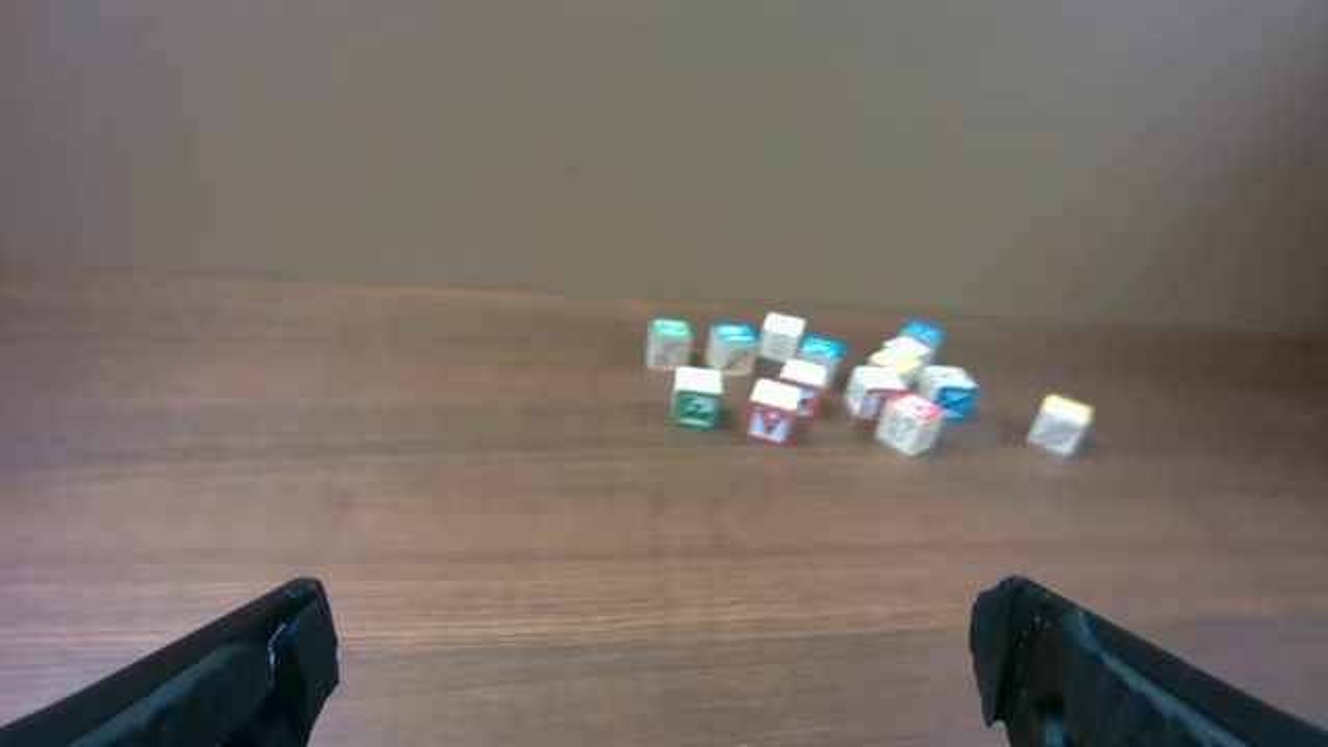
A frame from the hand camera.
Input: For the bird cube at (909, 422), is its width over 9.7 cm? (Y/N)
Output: N
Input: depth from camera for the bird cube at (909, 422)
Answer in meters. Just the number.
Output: 0.455
